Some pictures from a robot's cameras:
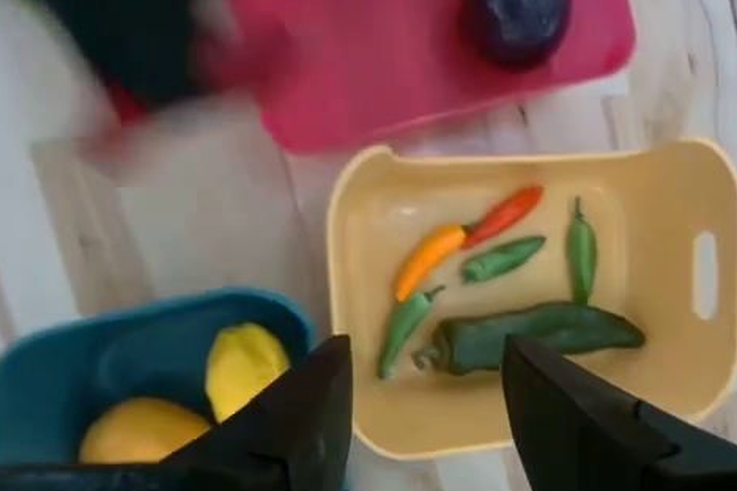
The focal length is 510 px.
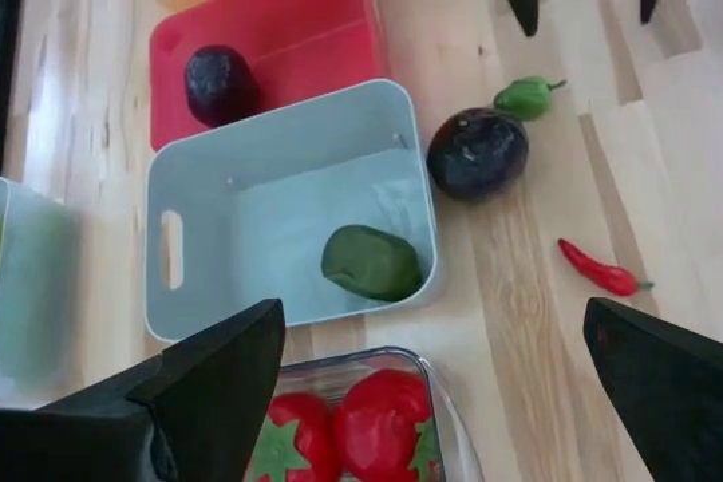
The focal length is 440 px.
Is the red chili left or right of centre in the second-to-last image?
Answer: right
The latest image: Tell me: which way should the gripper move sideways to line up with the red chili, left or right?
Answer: right
